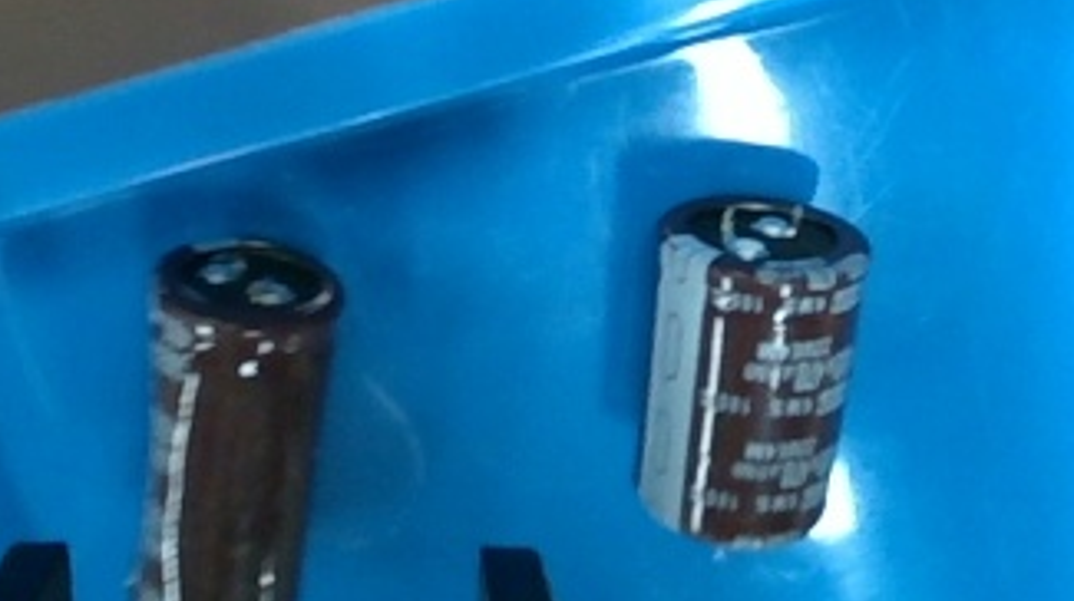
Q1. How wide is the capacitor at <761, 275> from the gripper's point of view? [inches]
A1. 1.1 in

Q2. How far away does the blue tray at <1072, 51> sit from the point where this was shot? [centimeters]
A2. 18.9 cm

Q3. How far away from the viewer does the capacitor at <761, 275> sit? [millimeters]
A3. 175 mm

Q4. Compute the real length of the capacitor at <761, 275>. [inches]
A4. 2.0 in

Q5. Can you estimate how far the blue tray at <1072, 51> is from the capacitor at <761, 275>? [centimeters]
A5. 6.2 cm

